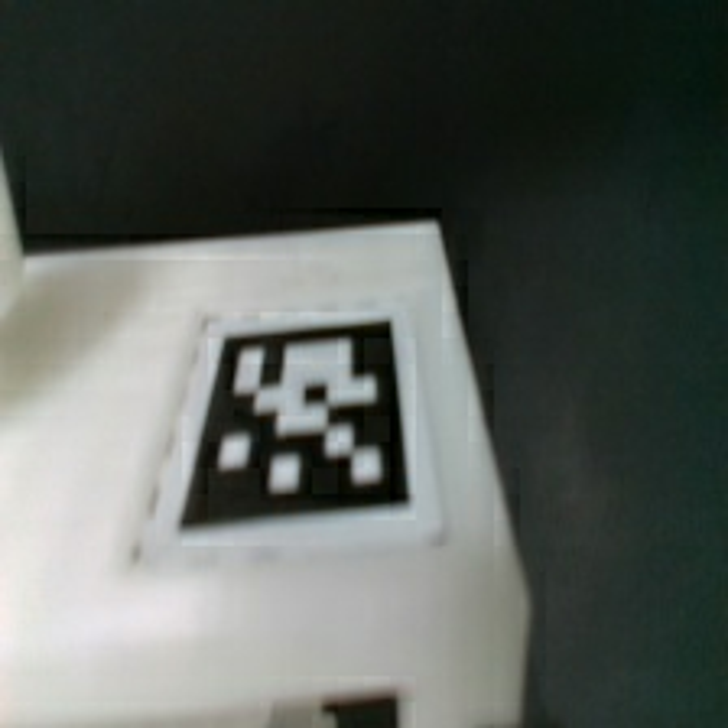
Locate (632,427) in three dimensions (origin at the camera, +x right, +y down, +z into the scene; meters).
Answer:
(0.051, 0.008, 0.101)

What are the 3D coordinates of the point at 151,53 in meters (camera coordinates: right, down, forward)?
(-0.033, -0.026, 0.079)

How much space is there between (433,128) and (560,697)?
7.9 centimetres

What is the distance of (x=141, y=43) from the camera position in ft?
0.26

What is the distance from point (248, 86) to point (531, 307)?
0.05 metres

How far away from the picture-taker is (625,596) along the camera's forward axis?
0.363 feet

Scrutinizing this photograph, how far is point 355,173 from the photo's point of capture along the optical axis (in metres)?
0.09

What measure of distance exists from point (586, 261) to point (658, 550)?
4.3 centimetres

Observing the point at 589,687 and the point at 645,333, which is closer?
the point at 645,333

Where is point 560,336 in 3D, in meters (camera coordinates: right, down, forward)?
(0.035, -0.002, 0.095)

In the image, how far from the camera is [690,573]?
110 millimetres

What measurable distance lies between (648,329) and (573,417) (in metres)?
0.02

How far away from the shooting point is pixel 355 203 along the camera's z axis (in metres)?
0.09

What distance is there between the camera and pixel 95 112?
0.08m

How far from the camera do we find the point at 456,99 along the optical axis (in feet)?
0.27

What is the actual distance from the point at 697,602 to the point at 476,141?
79 mm

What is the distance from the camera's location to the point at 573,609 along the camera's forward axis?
0.11 metres

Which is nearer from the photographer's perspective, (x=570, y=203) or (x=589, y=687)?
(x=570, y=203)

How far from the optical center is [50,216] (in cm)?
8.4

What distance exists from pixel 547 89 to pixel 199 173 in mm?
57

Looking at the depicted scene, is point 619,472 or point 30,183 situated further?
point 619,472
